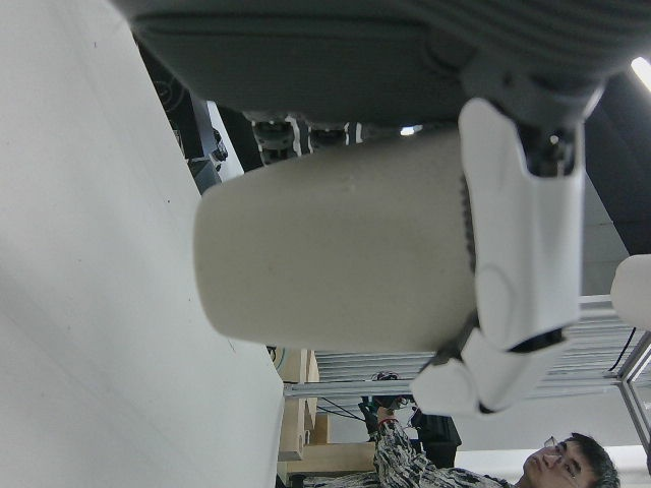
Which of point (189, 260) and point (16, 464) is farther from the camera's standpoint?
point (189, 260)

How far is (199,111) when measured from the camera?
84.3cm

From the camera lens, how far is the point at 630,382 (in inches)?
49.24

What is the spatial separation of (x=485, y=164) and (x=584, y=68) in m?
0.02

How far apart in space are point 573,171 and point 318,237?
55mm

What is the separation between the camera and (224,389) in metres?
0.84

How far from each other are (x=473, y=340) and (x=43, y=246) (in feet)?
1.41

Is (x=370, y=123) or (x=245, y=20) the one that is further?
(x=370, y=123)

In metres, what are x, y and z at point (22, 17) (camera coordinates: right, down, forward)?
(-0.269, -0.198, 0.413)

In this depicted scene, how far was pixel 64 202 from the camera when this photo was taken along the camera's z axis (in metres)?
0.45

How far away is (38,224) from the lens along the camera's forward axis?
41.3 cm

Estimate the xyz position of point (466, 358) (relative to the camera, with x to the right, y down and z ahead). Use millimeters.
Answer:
(29, 24, 97)

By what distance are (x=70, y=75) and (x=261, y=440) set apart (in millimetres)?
848

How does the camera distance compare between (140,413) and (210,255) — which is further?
(140,413)

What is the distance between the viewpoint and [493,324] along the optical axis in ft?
0.28

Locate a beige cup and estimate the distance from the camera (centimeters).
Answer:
(336, 244), 10.8 centimeters

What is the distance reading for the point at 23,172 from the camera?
40.1 cm

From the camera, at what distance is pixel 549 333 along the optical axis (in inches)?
3.36
